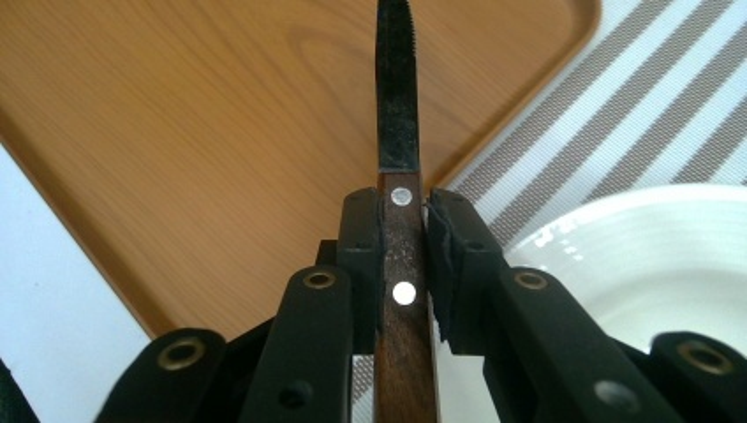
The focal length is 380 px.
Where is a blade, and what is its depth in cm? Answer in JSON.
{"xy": [397, 148], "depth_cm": 11.2}
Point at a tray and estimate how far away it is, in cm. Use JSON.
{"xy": [187, 110], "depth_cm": 19.0}
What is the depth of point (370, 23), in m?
0.198
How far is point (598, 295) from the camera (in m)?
0.139
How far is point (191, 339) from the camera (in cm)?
6.2
